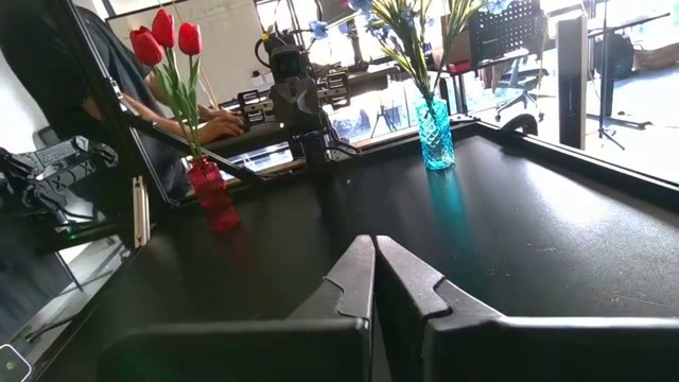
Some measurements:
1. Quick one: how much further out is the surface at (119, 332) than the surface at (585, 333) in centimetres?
37.3 centimetres.
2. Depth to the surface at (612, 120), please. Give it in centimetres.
276.8 centimetres.
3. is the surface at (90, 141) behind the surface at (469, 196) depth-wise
Yes.
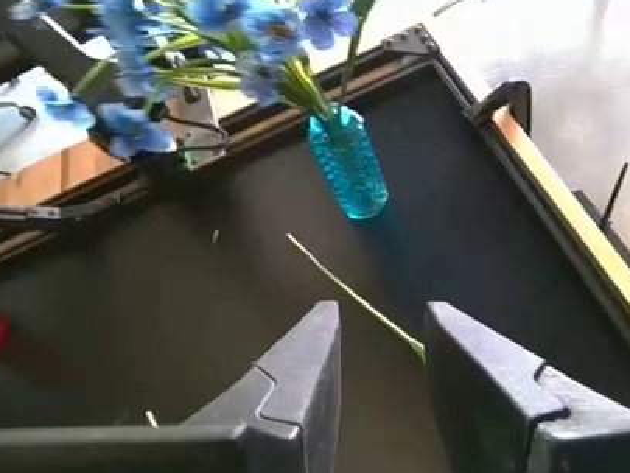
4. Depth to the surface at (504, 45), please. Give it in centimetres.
178.3 centimetres.
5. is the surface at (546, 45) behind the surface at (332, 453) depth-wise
Yes.
